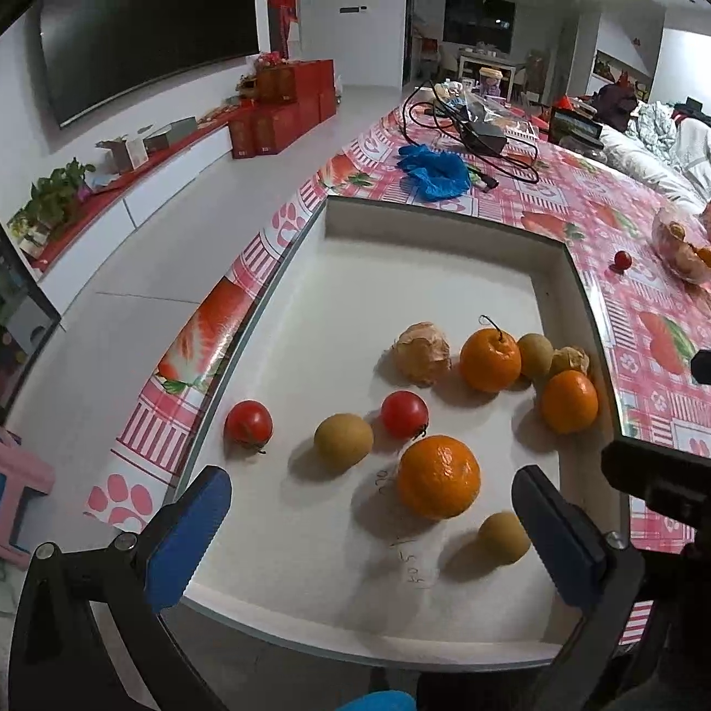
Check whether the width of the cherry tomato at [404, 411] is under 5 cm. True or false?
true
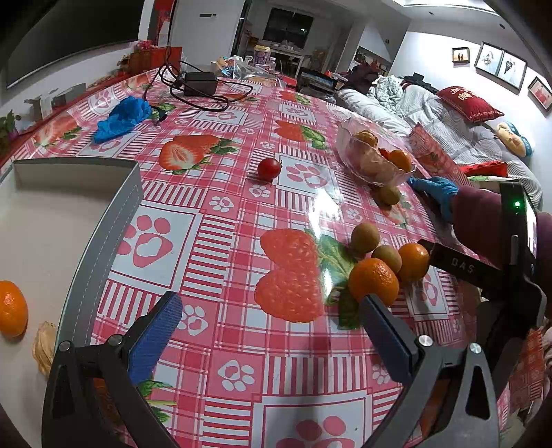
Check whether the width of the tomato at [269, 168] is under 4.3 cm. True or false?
true
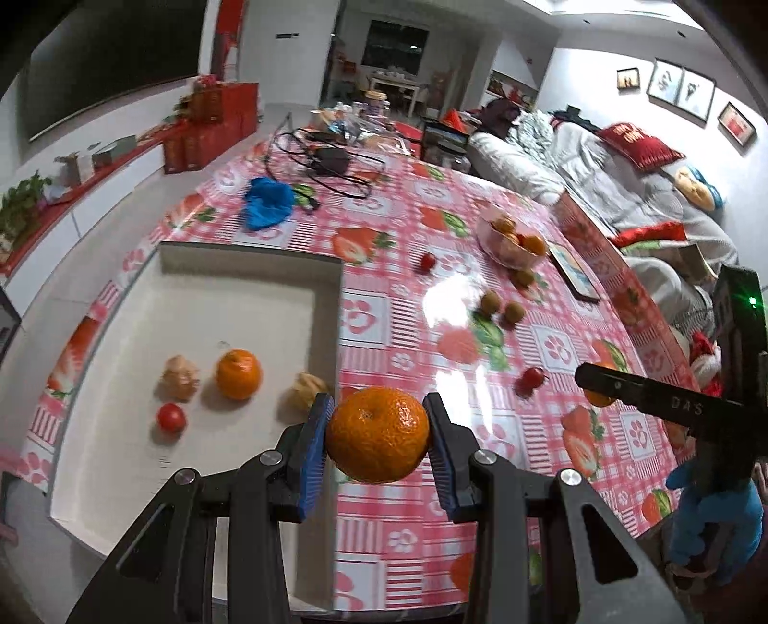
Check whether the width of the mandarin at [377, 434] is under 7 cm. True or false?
true
